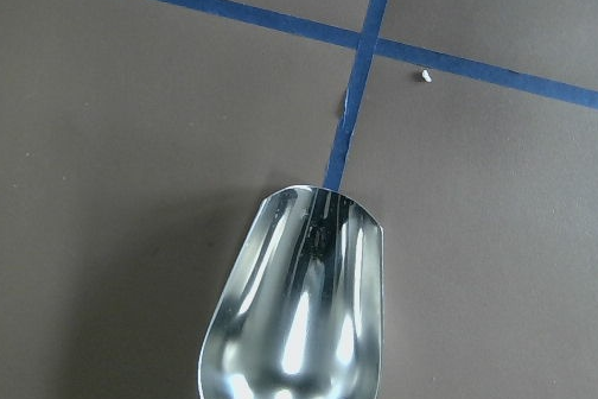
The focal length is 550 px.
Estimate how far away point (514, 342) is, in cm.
33.5
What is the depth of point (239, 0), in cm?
32.6
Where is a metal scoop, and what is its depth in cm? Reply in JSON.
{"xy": [288, 362], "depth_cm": 30.9}
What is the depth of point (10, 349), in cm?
33.4
